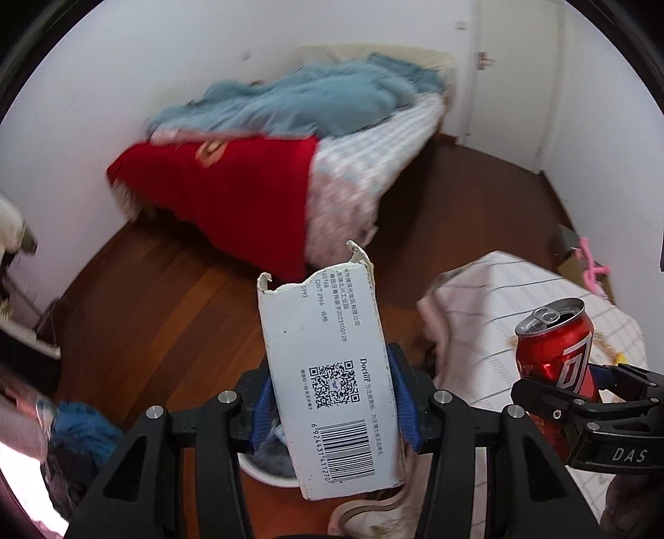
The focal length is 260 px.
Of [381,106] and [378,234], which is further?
[378,234]

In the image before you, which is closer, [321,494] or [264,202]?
[321,494]

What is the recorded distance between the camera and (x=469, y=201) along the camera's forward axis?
1305 mm

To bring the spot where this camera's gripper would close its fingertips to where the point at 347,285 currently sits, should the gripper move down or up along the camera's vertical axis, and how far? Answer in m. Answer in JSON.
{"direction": "up", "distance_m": 0.033}

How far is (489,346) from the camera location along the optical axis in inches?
12.04

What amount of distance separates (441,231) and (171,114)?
5.028 feet

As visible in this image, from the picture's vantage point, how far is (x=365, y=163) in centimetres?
55.7

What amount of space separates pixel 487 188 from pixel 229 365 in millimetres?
1810

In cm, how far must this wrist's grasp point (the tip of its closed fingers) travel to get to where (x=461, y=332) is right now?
37.7

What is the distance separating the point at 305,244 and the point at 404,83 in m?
1.238

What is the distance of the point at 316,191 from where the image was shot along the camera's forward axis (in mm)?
584

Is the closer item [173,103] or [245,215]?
[245,215]

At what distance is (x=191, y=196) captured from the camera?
0.782 metres

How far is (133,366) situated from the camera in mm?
691

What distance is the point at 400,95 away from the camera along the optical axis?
954 mm

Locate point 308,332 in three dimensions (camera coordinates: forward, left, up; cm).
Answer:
(9.7, 1.0, -2.0)

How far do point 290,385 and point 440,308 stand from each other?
47.7cm

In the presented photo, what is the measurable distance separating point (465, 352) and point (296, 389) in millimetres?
354

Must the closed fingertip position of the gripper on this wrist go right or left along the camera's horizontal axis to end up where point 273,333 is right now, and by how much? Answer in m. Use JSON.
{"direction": "left", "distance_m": 0.023}

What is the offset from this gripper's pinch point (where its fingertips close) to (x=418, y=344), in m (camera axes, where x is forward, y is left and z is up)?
(0.635, -0.270, -0.166)

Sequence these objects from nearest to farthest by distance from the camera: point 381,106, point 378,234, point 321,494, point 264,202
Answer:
point 321,494 < point 264,202 < point 381,106 < point 378,234

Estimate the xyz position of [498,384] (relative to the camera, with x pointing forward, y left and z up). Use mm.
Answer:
(266, -218, -138)

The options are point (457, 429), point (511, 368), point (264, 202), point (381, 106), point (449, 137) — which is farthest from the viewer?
point (449, 137)

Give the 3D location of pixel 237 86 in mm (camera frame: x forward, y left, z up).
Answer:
(1049, 547, 1101)

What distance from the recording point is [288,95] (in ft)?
2.034

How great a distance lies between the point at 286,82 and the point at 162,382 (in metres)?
1.601

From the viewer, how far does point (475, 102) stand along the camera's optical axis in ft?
5.184
